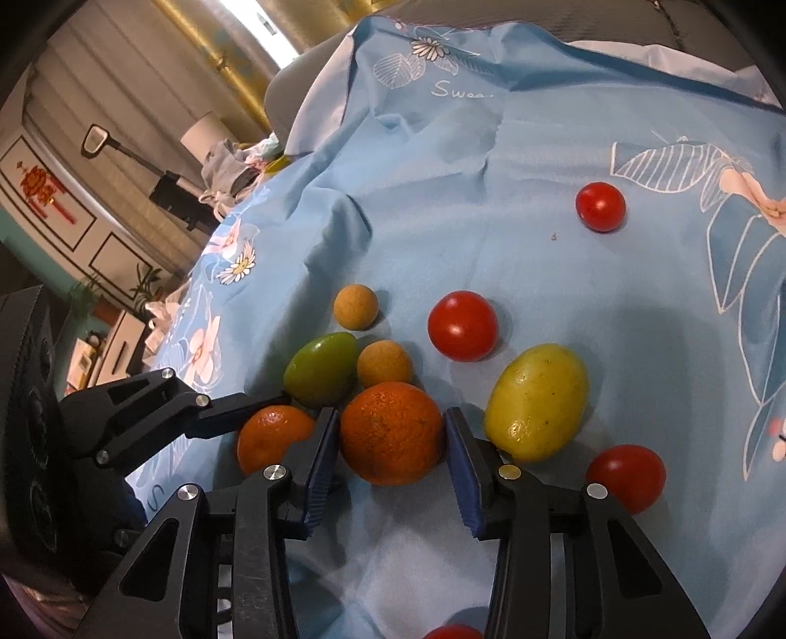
For the cherry tomato at column 462, row 322, the width is 3 cm.
